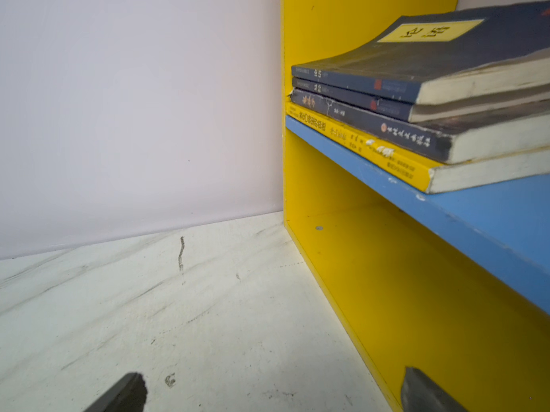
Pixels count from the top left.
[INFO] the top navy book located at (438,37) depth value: 8.3 inches.
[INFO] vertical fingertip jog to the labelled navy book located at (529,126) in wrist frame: 2.8 inches up.
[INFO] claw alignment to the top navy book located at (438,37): 5.4 inches right and 4.7 inches up.
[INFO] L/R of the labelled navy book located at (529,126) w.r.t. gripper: Right.
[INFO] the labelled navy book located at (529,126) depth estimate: 4.9 inches.
